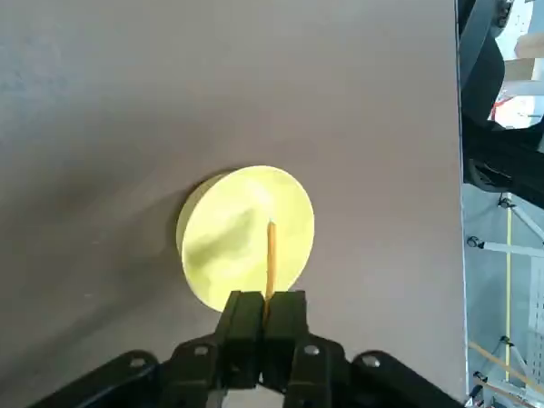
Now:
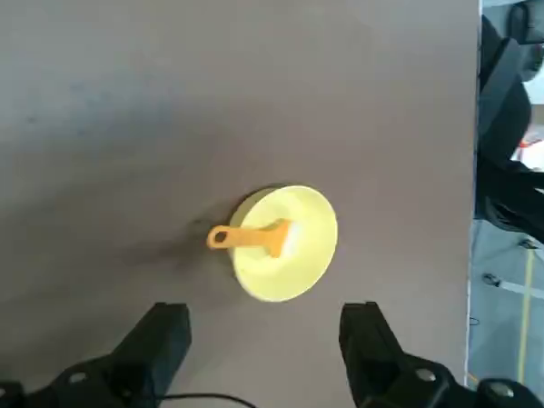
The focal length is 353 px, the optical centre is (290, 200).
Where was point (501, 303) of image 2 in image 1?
[486, 264]
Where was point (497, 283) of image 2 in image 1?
[481, 245]
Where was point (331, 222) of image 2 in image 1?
[304, 205]
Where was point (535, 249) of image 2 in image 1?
[513, 207]
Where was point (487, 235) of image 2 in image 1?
[467, 199]
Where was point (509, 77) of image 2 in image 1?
[484, 27]
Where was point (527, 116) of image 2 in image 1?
[502, 71]
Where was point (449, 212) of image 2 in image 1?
[436, 178]
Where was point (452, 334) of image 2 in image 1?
[450, 309]
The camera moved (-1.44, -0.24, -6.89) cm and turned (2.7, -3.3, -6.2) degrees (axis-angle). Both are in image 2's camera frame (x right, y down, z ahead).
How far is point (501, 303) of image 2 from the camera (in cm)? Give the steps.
In image 1: (486, 264)
Lens distortion: small
Corrected for the turn = (486, 264) rotated by (-2.7, 3.3, 6.2) degrees = (506, 307)
Parallax in x = 506 − 501 = 5 px, too small to triangulate
Depth ≈ 239.7 cm
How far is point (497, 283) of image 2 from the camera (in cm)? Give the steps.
In image 1: (481, 245)
Lens distortion: small
Corrected for the turn = (481, 245) rotated by (-2.7, 3.3, 6.2) degrees = (503, 286)
Parallax in x = 503 − 497 = 6 px, too small to triangulate
Depth ≈ 226.5 cm
